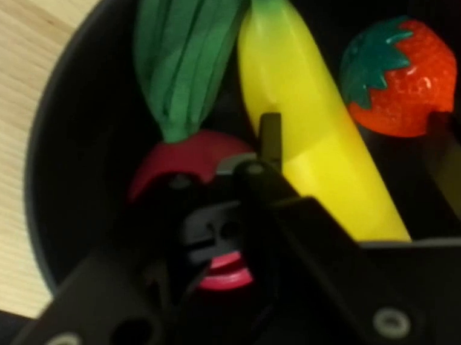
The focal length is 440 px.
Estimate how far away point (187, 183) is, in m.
0.12
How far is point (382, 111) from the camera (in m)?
0.16
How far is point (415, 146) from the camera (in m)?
0.21
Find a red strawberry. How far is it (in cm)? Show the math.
Location: (398, 66)
Opposite edges: (392, 135), (404, 16)
Size in pixels = √((404 − 392)² + (135 − 16)²) = 120 px
True size ≈ 4.3 cm
Depth = focal length × true size / size in pixels = 440 × 4.3 / 120 = 15.8 cm
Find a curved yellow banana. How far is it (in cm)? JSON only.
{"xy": [288, 86], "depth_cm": 15.0}
